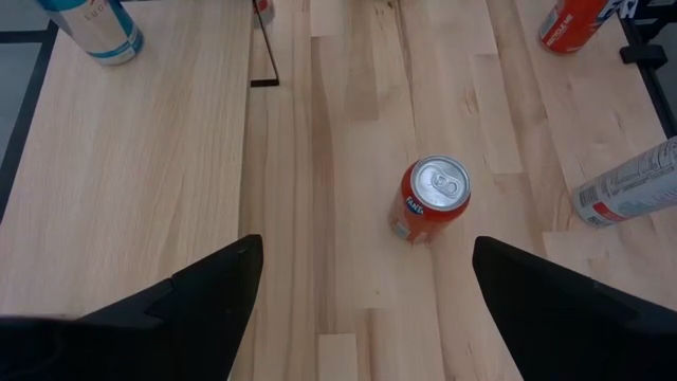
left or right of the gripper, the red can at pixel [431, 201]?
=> Right.
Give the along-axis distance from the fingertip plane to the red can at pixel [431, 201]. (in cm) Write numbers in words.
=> Nineteen centimetres.
